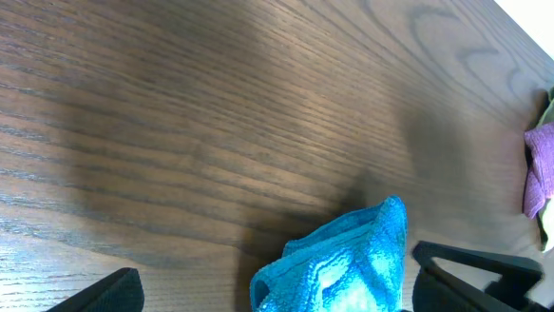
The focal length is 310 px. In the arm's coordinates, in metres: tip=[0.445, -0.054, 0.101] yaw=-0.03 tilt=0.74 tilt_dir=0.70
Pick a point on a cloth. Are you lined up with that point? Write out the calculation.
Cloth: pixel (338, 288)
Spot straight below the gripper: (168, 227)
Error right in the image ≈ 0.087 m
Error up in the image ≈ -0.036 m
Image right, in the arm's axes = (cos(yaw), sin(yaw)) = (cos(-0.03), sin(-0.03)) = (1.000, -0.030)
Image up, in the arm's axes = (-sin(yaw), cos(yaw)) = (0.030, 1.000)
Move = error right × image right + error up × image up = 0.087 × (1.000, -0.030) + (-0.036) × (0.030, 1.000) = (0.086, -0.039) m
Target = tip + move = (0.445, -0.054) + (0.086, -0.039) = (0.531, -0.093) m
Distance to move = √(0.086² + (-0.039)²) = 0.094 m
Lined up (within 0.02 m)? 0.094 ≥ 0.02, so no
